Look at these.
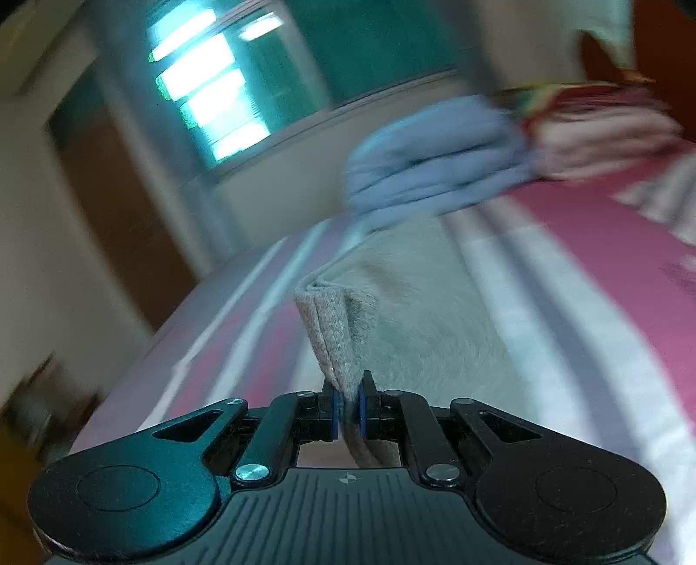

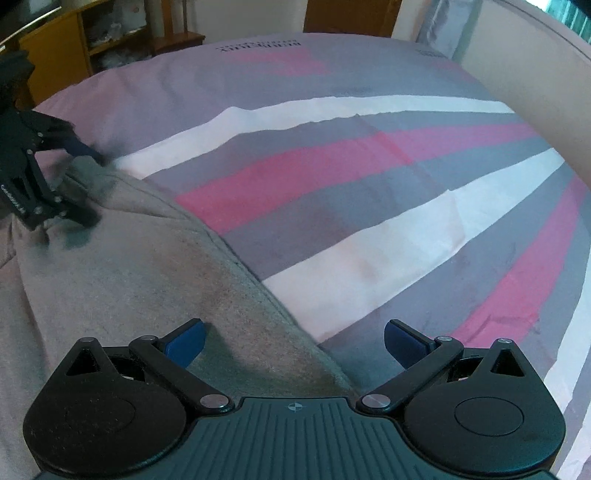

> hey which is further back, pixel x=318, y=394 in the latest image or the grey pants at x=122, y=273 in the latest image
That would be the grey pants at x=122, y=273 in the latest image.
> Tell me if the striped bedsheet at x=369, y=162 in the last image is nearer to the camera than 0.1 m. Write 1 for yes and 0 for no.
0
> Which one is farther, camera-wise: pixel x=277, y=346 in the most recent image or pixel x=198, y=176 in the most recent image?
That would be pixel x=198, y=176 in the most recent image.
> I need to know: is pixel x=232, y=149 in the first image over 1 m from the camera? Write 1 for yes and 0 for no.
1
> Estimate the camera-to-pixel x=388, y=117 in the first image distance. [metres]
1.53 m or so.
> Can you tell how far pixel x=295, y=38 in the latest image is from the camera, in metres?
Depth: 0.45 m.
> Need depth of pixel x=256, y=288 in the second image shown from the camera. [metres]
It's about 0.15 m away.
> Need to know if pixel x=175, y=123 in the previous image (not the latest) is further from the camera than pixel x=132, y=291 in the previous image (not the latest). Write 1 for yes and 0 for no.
0
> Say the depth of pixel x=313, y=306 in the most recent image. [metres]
Estimated at 0.15 m.
